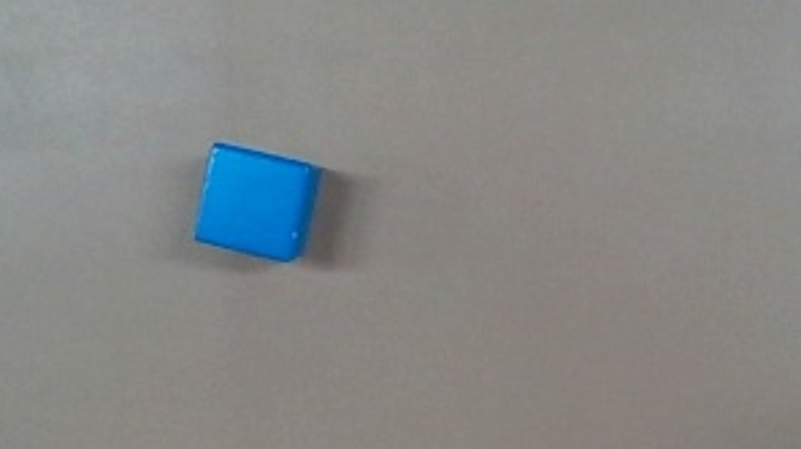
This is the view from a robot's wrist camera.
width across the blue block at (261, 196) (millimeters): 53
